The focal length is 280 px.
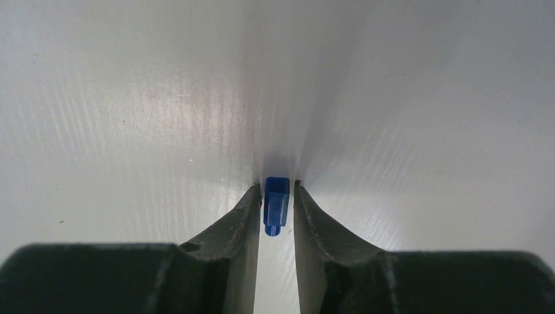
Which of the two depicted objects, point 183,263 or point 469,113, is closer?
point 183,263

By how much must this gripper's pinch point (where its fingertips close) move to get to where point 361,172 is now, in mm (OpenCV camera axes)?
(44, -9, -3)

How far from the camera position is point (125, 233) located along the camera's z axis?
0.173 metres

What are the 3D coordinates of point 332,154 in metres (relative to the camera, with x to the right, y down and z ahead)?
(0.026, -0.002, 0.140)

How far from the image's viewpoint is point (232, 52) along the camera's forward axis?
0.376ft

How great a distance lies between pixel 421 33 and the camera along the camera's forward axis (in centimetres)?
11.0

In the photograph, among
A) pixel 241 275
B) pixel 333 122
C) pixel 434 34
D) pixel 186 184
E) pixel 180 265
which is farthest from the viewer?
pixel 186 184

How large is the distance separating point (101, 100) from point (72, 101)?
0.044 ft

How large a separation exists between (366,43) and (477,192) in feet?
0.347

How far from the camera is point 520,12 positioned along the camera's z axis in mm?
105

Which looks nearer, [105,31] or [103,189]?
[105,31]

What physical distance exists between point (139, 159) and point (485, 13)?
16.4 cm

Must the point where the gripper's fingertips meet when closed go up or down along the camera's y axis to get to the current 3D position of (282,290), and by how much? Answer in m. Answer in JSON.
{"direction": "down", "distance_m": 0.080}

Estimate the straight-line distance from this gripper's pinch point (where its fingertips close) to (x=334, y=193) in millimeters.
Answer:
32

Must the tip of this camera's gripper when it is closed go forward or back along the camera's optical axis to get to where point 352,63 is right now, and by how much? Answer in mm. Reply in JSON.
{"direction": "back", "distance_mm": 33}

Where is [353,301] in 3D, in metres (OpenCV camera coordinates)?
(0.012, 0.024, 0.046)

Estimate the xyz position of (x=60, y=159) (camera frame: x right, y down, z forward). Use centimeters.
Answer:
(-11.3, 0.1, 14.4)

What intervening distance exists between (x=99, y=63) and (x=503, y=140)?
0.187m

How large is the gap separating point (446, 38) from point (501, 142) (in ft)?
0.206

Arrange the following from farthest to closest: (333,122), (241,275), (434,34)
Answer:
(333,122)
(434,34)
(241,275)

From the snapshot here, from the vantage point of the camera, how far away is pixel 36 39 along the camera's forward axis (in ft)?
0.370

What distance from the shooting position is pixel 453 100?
12.4 cm

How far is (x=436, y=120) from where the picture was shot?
0.130 meters

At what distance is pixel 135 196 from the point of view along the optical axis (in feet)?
0.515

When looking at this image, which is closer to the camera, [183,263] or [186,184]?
[183,263]

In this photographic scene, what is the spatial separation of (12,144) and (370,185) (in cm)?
18.4

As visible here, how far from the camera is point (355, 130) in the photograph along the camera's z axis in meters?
0.133
